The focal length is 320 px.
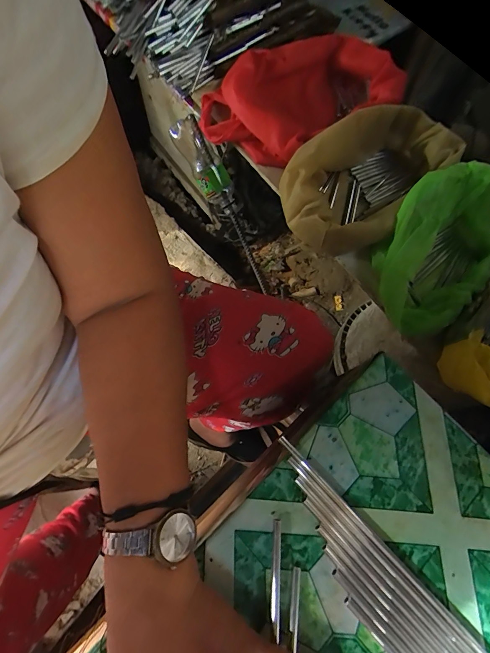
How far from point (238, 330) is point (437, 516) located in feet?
0.788

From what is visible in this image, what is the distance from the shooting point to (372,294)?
0.485 m

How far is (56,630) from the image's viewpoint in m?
0.683

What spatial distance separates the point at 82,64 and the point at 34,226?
0.093 meters

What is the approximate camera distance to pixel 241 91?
519mm

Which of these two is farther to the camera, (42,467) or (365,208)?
(365,208)

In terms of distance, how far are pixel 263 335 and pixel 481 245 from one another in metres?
0.402

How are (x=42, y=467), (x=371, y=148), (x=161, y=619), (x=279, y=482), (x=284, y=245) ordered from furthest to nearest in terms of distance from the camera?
(x=284, y=245), (x=371, y=148), (x=42, y=467), (x=279, y=482), (x=161, y=619)

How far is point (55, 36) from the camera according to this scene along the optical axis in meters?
0.150

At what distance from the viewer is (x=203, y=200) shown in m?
0.954

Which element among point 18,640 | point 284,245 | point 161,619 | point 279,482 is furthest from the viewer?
point 284,245

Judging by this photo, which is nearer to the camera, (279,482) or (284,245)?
(279,482)

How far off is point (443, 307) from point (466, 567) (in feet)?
1.001

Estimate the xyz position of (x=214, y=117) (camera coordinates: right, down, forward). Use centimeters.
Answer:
(-5.2, -35.5, 54.2)

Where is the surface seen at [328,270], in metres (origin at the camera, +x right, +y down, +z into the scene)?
(0.224, -0.151, 0.857)

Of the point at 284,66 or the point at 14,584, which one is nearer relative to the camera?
the point at 14,584

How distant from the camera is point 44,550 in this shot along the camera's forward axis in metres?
0.500

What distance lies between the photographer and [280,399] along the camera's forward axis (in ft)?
1.242

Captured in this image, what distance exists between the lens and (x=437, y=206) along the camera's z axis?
0.466 m

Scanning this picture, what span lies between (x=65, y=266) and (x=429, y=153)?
54.0cm

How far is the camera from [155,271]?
0.840 feet

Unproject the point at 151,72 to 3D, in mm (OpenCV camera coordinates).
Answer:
(-167, -455, 572)

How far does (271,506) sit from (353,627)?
9.8 centimetres
